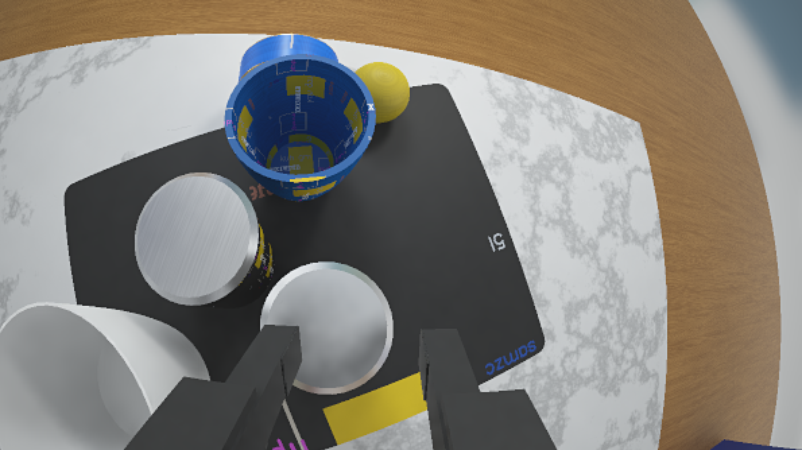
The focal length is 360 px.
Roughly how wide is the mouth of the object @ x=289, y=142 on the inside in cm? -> 8.8
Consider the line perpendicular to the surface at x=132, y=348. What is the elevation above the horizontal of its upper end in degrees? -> 0
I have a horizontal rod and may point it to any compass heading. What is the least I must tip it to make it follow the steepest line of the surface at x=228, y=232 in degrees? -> 0
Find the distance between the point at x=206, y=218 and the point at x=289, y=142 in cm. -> 14.9
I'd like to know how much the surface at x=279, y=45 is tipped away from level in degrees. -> 9
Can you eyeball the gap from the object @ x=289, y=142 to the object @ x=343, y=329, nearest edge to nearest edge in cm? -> 5.1
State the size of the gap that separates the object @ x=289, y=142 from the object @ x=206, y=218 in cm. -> 1.5
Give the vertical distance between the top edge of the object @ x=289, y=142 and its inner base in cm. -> 9.3
